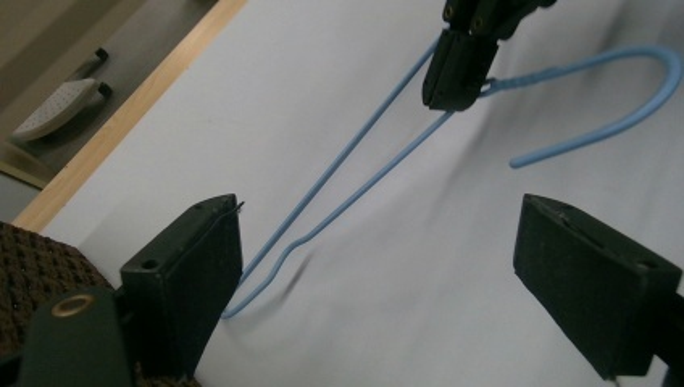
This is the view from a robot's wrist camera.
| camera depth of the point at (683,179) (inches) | 7.5 |
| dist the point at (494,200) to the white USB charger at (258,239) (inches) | Not in the image |
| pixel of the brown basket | (36,266) |
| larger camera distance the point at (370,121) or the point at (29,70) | point at (29,70) |
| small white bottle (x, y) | Not in view |
